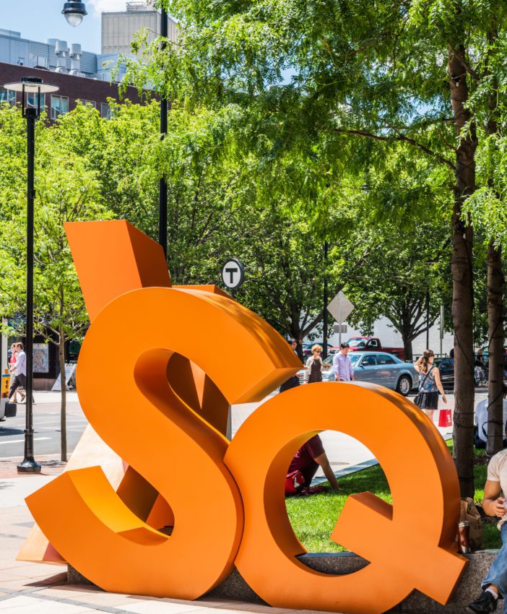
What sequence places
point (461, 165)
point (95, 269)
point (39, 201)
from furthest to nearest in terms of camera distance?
point (39, 201), point (461, 165), point (95, 269)

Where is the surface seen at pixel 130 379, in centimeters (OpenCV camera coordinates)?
(-101, 59, 785)

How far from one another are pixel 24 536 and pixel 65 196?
26.5 feet

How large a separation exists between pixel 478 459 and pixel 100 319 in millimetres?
8113

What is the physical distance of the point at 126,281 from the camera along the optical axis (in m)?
8.46

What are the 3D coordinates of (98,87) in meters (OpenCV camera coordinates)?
(-10.97, -15.52, 67.97)

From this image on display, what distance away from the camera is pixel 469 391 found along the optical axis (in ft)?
32.4

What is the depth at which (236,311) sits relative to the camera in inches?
301

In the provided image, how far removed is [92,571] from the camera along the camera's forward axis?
26.0 ft

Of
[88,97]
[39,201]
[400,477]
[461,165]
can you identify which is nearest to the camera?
[400,477]

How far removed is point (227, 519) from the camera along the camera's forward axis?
7.43 meters

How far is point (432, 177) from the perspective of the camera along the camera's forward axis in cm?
1175

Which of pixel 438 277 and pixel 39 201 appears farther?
pixel 438 277

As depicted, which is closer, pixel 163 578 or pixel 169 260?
pixel 163 578

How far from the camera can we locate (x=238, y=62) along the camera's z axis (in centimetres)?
926

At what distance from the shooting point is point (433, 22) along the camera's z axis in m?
8.16

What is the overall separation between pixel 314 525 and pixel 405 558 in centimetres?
351

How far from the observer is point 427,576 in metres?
6.72

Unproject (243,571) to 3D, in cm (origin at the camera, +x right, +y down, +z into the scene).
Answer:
(-8, 206, 746)

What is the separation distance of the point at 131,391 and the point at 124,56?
463 centimetres

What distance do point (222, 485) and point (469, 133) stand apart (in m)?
4.48

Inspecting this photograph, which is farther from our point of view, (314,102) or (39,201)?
(39,201)

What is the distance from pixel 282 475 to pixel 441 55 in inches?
220
